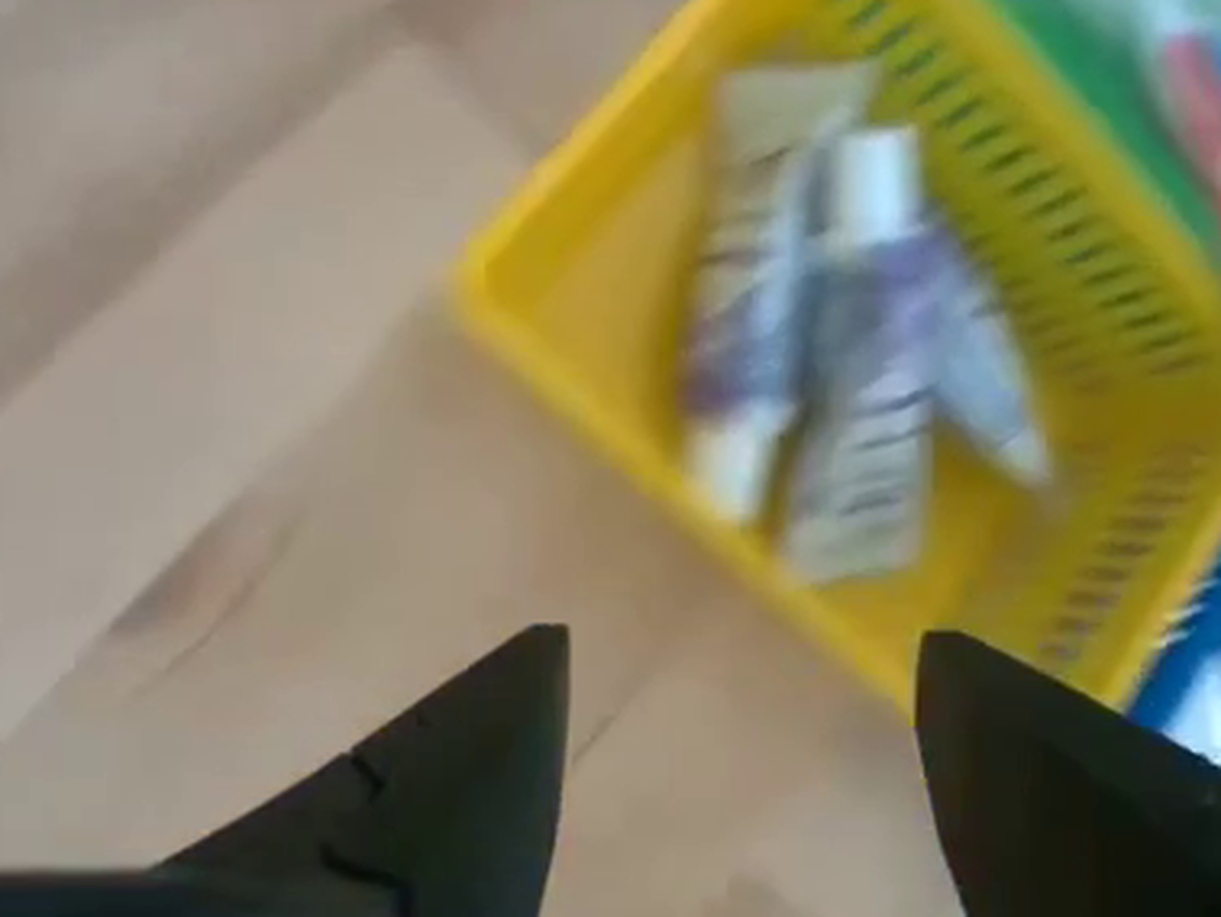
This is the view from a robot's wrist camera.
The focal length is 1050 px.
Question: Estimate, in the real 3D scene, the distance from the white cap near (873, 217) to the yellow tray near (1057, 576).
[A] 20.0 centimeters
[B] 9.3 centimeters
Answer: B

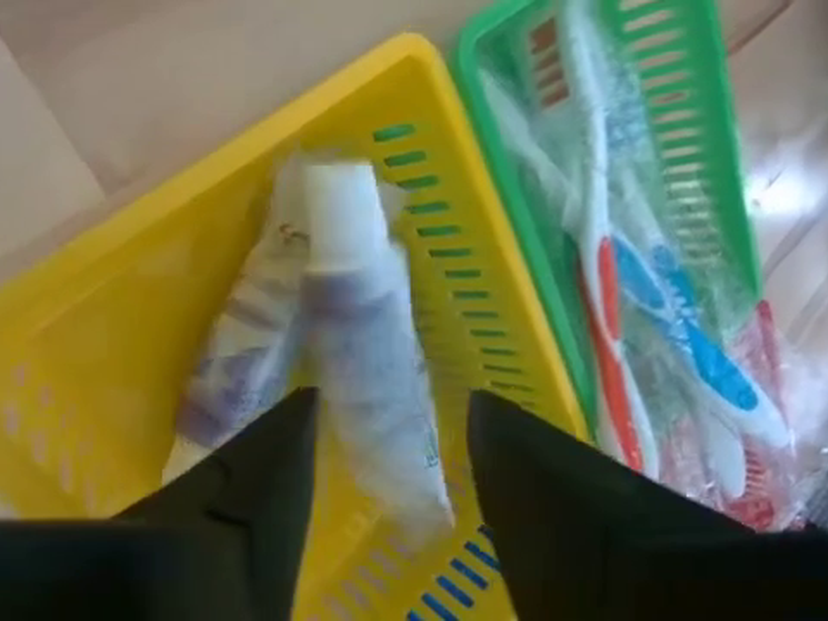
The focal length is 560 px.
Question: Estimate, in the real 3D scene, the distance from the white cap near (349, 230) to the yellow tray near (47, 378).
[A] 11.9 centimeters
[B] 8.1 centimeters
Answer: B

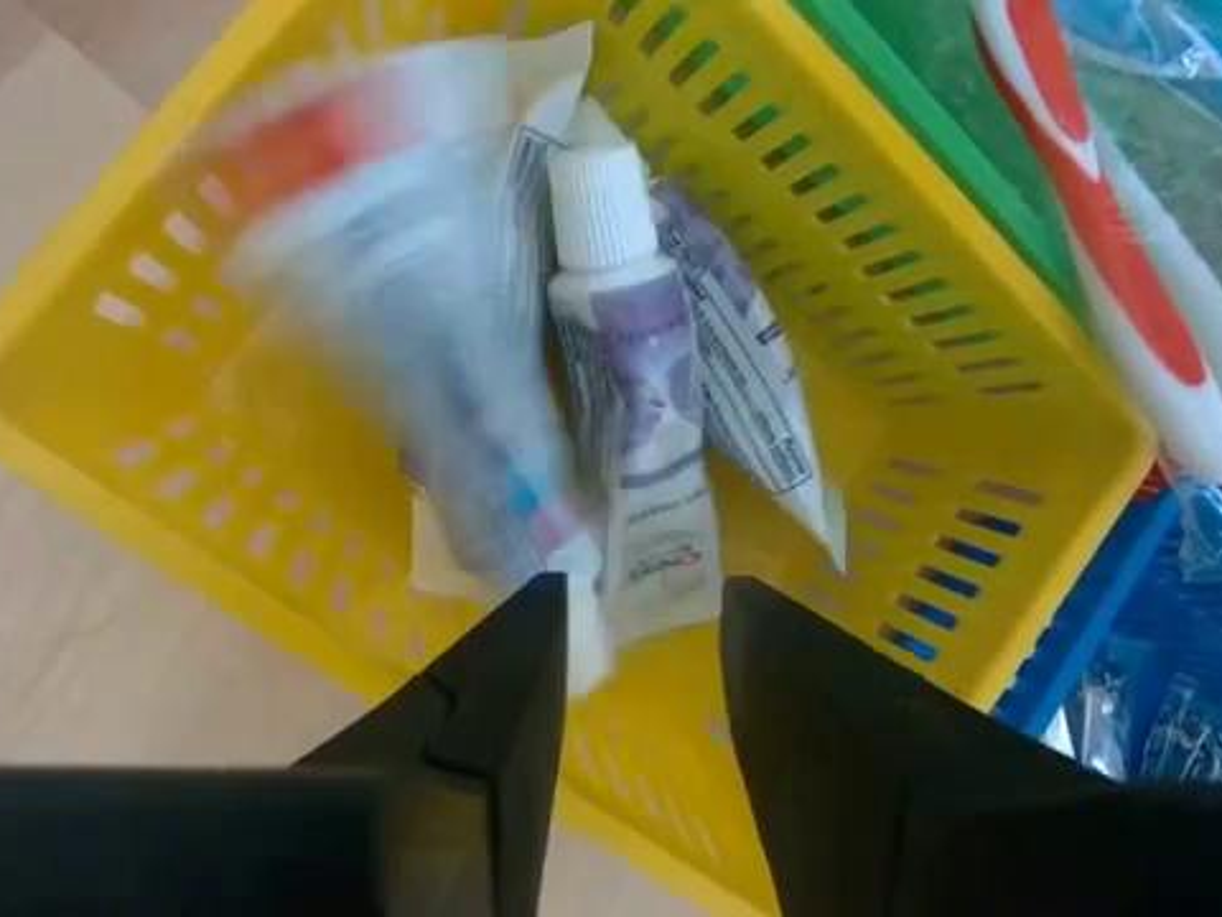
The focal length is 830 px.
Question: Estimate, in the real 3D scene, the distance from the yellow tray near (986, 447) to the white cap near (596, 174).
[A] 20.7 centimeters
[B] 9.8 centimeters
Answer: B

